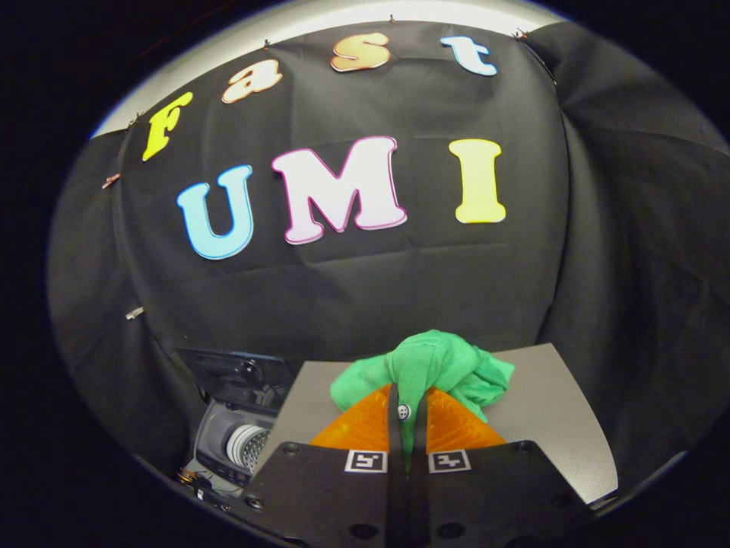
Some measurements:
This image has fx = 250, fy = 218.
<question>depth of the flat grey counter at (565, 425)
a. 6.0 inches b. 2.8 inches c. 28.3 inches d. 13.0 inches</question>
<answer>a</answer>
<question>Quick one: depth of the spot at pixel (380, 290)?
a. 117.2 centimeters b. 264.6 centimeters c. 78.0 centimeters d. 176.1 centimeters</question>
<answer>c</answer>
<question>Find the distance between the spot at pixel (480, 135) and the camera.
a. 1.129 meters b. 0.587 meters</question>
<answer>b</answer>
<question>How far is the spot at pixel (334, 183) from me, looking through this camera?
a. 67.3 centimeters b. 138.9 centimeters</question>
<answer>a</answer>
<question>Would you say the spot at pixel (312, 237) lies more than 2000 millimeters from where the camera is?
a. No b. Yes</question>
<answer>a</answer>
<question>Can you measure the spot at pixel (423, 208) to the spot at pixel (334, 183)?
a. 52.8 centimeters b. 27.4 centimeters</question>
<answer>b</answer>
